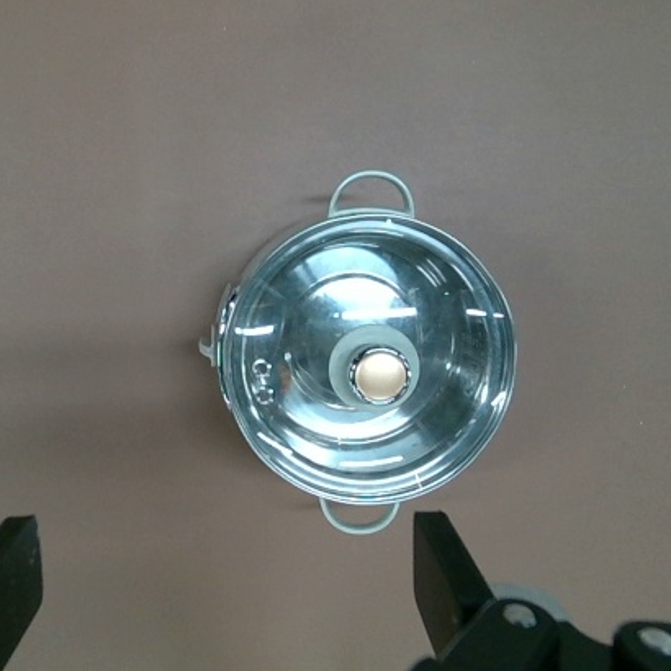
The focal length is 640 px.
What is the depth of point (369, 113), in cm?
62.9
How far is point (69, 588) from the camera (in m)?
0.667
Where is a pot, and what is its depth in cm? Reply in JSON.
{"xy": [373, 367], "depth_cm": 46.6}
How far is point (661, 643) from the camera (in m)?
0.093
